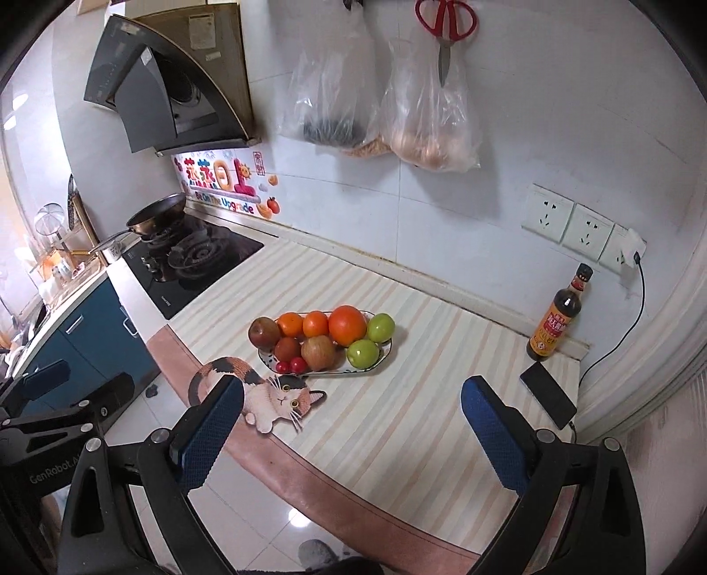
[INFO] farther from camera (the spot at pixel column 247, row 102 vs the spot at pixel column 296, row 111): The spot at pixel column 247, row 102
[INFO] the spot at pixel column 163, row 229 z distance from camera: 931 mm
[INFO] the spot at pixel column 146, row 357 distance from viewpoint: 1261 mm
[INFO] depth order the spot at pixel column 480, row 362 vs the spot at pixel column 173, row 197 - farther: The spot at pixel column 173, row 197
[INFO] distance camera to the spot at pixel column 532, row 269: 466 mm
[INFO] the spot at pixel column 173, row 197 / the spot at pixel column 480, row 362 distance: 1343 mm
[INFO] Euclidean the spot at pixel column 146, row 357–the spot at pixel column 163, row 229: 831 mm
